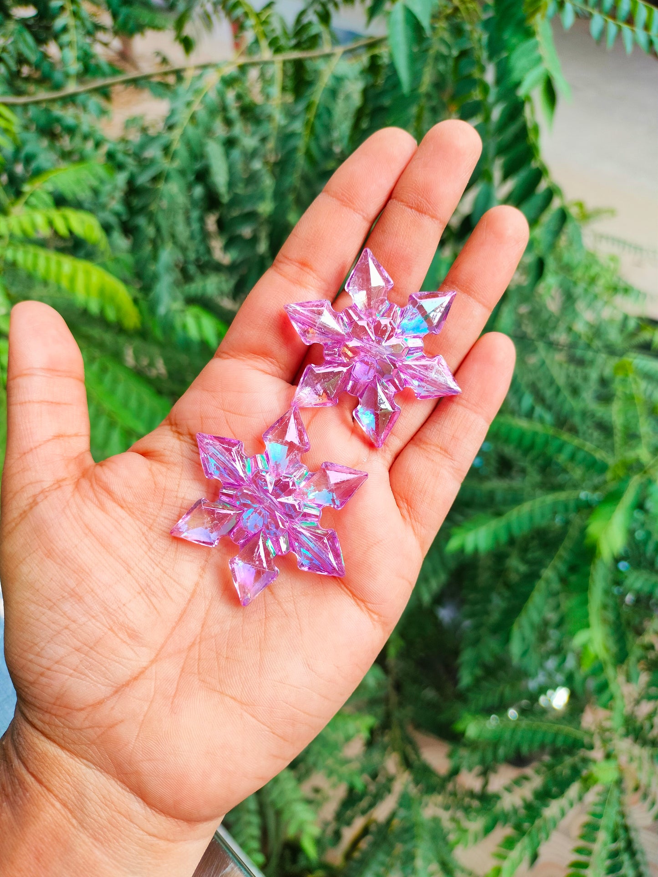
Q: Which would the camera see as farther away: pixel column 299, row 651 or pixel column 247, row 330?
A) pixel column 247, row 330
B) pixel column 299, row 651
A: A
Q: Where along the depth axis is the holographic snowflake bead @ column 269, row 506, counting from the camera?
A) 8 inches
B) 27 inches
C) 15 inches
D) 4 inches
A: A
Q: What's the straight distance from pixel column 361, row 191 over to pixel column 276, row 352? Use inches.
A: 2 inches.
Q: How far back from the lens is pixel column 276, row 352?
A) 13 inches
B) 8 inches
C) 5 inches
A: B
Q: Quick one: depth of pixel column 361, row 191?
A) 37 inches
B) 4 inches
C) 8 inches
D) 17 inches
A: C
